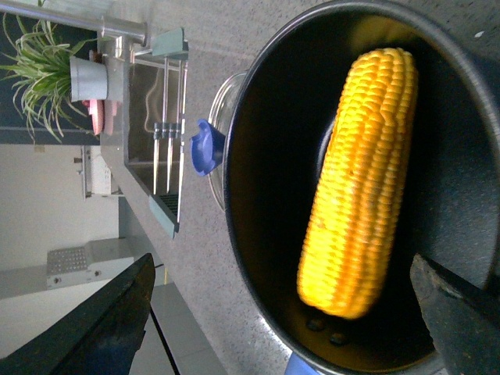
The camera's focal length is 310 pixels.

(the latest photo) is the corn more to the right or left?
right
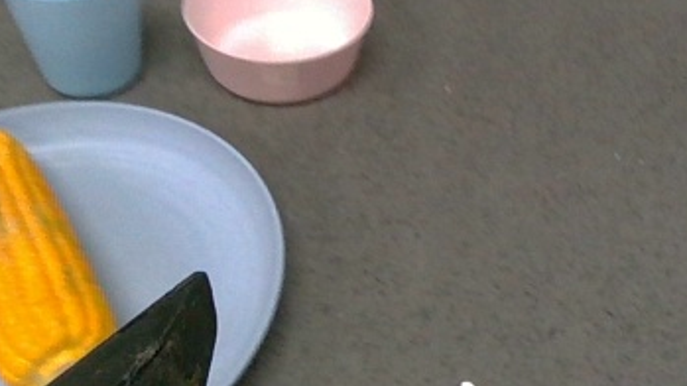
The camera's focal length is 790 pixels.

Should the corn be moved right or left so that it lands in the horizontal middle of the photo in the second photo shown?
right
